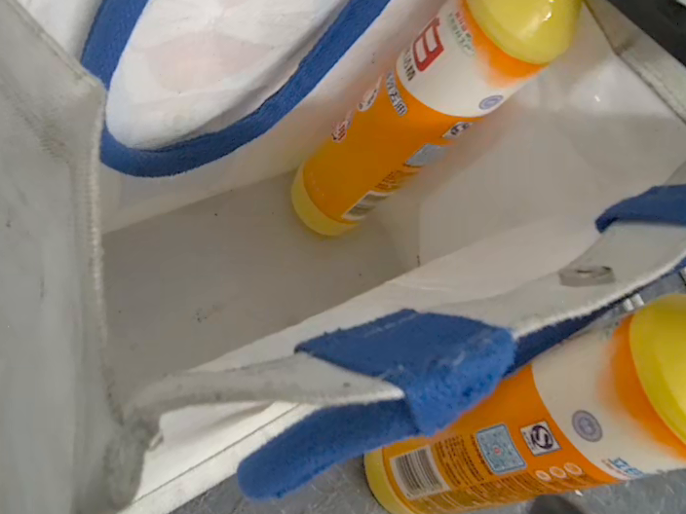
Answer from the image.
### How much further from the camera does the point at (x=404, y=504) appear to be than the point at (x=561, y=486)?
2.8 in

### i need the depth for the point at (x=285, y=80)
13.3 in

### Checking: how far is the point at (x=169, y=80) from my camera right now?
11.4 in

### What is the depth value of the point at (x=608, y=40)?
12.4 in

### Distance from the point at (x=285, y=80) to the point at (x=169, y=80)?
2.8 in

